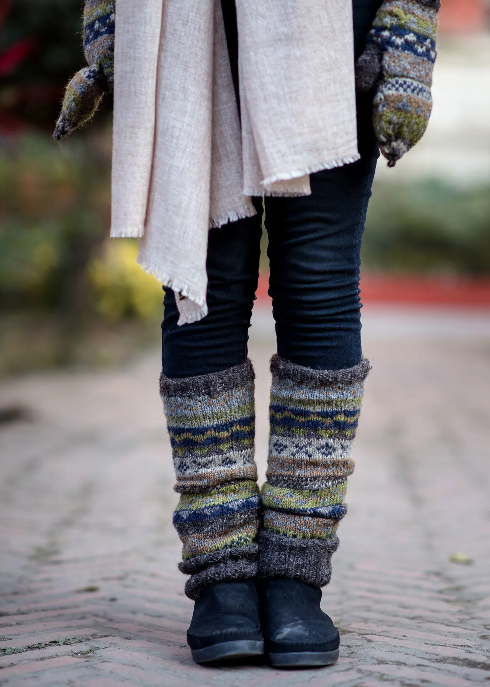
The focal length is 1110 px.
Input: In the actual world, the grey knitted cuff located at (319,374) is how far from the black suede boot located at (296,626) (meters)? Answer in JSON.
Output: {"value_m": 0.35}
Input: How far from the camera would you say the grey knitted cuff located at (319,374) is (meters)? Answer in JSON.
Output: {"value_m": 1.60}
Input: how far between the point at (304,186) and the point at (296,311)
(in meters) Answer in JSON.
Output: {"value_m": 0.19}
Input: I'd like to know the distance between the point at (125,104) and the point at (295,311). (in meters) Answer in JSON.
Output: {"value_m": 0.38}
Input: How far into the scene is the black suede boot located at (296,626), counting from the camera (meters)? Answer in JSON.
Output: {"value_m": 1.54}
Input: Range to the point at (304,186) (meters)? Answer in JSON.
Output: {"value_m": 1.52}
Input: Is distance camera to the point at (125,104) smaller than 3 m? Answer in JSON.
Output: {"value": true}
